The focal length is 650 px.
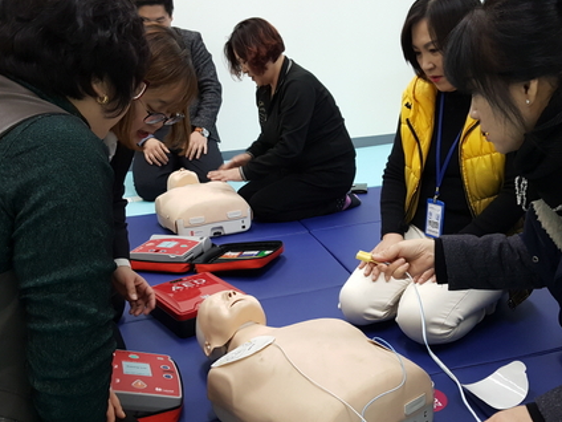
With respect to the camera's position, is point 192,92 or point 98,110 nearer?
point 98,110

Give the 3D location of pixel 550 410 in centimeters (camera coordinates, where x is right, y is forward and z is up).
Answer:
(41, 97, -30)

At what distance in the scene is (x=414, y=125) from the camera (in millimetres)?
2289

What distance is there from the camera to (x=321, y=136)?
339 cm

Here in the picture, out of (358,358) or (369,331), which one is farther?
(369,331)

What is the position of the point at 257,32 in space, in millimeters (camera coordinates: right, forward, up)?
(-112, 3168, 874)

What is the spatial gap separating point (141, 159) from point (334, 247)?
1972 millimetres

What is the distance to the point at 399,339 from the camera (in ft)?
6.61

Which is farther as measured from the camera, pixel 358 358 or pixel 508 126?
pixel 358 358

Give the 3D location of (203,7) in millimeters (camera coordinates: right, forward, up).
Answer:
(-605, 5101, 1598)

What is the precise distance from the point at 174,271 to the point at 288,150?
3.33ft

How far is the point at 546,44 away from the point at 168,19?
3169mm

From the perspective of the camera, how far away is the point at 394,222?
2.35 metres

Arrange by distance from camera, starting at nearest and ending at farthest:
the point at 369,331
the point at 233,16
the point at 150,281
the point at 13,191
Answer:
the point at 13,191 < the point at 369,331 < the point at 150,281 < the point at 233,16

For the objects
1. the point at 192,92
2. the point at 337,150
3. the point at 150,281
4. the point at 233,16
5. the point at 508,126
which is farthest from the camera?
the point at 233,16

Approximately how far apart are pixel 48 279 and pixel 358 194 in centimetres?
296

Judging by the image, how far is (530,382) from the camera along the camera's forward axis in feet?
5.50

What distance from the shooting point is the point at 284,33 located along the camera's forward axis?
211 inches

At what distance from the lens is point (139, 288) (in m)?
1.66

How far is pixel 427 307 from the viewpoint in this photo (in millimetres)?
1888

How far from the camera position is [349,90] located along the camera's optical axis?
5.73m

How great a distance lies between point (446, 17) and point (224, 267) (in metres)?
1.23

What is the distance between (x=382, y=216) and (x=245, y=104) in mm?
3255
